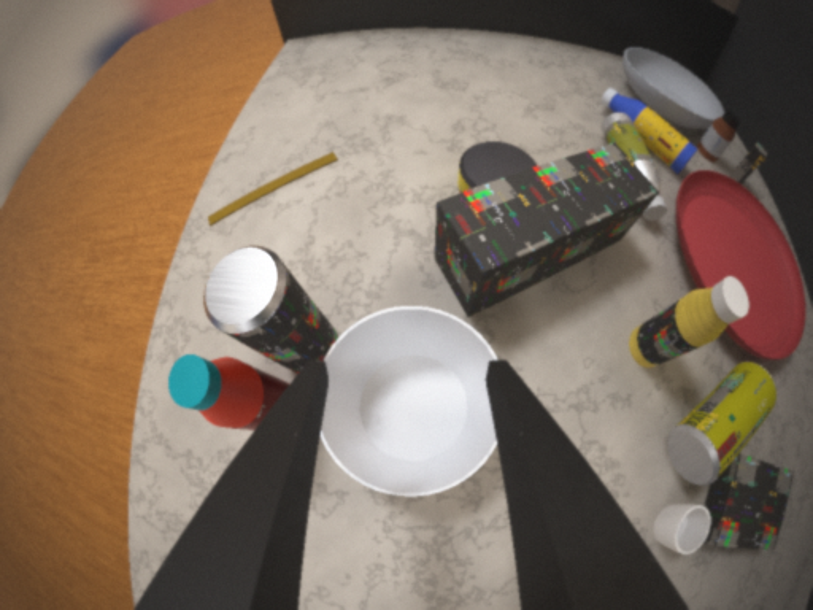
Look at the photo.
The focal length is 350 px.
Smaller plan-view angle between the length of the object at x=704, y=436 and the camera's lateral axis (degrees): 23
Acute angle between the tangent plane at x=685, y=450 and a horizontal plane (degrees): 90
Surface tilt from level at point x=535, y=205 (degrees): 0
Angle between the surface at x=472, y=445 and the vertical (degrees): 13
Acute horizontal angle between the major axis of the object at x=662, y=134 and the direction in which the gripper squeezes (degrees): 53
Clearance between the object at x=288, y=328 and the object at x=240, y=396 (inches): 0.4
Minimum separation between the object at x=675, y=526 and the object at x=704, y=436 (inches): 0.7
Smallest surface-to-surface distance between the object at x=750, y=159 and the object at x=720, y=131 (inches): 1.3
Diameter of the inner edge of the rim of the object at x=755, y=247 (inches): 10.3
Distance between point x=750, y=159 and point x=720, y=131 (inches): 2.6
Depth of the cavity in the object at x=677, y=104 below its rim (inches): 1.9
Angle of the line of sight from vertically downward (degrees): 22
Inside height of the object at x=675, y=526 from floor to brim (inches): 1.2
